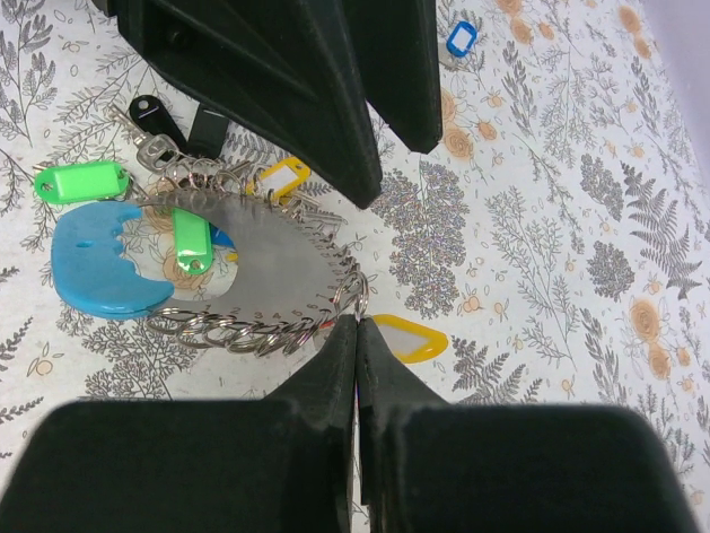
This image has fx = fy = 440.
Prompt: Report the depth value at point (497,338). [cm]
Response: 34.8 cm

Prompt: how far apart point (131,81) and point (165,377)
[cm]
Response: 19.3 cm

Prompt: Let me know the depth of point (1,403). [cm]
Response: 22.3 cm

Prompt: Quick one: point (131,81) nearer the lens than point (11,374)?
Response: nope

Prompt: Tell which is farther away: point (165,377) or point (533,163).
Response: point (533,163)

